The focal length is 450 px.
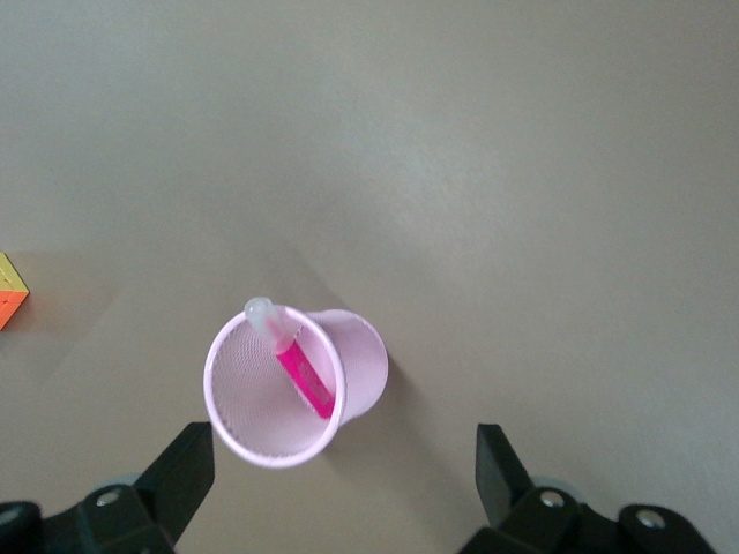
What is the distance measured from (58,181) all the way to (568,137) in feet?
1.527

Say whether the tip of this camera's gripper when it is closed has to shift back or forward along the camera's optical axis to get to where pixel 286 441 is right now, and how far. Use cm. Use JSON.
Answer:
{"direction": "forward", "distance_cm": 9.8}

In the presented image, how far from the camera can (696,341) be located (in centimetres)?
25.9

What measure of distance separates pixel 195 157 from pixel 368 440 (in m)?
0.276

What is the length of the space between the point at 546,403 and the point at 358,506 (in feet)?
0.500

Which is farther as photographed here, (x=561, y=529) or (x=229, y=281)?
(x=229, y=281)

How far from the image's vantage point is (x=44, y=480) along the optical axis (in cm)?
42.6

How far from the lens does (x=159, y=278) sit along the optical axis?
0.393 m

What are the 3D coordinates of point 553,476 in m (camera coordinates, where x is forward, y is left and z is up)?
(0.280, -0.114, -0.123)

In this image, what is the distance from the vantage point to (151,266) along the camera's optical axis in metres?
0.396

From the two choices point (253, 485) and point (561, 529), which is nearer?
point (561, 529)

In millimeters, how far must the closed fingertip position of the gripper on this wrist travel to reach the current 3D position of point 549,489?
79

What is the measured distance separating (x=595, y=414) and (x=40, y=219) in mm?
522

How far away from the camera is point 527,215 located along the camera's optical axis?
0.294 meters

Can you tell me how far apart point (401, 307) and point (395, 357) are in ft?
0.116

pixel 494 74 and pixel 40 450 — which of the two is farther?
pixel 40 450

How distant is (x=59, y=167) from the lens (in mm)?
441

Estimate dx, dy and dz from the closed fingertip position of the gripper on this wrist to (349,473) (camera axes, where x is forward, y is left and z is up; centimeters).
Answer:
(16.1, 0.7, -7.8)

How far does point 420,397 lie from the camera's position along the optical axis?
12.23 inches

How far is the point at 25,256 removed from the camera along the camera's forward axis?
0.450 metres

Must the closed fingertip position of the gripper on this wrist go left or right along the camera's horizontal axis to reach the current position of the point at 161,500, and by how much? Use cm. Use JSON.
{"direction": "left", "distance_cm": 4.5}

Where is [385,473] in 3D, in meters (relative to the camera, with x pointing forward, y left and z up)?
(0.316, -0.009, -0.136)

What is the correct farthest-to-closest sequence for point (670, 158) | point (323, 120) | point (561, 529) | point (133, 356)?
point (133, 356), point (323, 120), point (670, 158), point (561, 529)

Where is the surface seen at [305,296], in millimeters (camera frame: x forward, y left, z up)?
(344, 52, -11)

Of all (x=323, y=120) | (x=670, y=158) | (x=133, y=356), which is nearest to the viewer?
(x=670, y=158)

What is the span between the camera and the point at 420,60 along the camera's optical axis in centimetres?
32.4

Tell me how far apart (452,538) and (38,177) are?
0.505 metres
